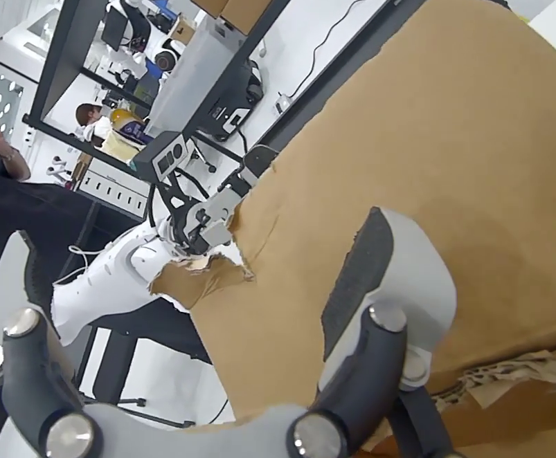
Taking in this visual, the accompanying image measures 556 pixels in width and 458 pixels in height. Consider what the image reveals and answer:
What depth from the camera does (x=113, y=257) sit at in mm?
493

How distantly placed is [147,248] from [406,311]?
1.459 feet

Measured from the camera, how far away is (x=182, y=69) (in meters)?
0.667

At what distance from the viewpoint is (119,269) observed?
1.616ft

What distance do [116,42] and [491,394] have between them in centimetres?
220.5

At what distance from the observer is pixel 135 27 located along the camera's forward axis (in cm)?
174.1

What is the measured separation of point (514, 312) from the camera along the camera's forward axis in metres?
0.140

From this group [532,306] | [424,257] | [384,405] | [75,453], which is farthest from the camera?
[532,306]

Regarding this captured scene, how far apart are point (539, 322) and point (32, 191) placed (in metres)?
0.994

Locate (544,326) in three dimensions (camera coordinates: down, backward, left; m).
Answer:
(0.034, -0.134, -0.093)

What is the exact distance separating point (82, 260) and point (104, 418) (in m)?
0.842

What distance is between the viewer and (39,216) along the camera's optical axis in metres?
0.749

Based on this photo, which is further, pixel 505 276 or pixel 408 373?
pixel 505 276

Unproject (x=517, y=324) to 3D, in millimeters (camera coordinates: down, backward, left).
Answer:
(35, -139, -86)

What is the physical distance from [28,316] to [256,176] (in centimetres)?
32.7

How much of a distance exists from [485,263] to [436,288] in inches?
2.75

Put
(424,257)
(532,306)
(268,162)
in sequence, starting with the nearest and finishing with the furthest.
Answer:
(424,257)
(532,306)
(268,162)

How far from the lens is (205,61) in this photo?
0.649m

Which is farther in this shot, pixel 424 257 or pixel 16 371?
pixel 424 257

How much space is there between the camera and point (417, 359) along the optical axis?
0.087 meters

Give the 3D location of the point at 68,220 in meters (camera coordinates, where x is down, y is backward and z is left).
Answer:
(-0.009, -0.783, 0.537)

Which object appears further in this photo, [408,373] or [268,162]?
[268,162]

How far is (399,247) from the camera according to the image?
0.299 feet
